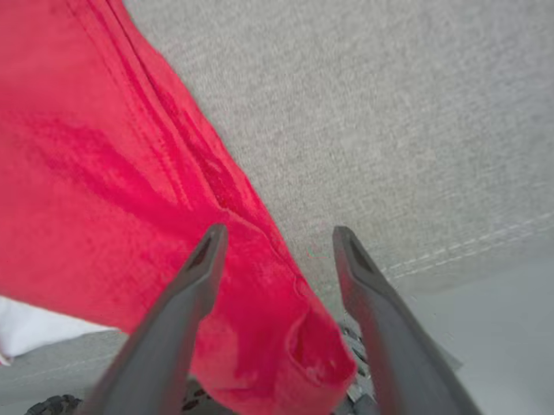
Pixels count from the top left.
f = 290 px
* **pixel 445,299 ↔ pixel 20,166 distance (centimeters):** 21.6
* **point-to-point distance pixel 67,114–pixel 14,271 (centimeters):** 8.4
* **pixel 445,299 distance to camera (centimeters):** 13.2
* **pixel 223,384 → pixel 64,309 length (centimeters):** 8.8
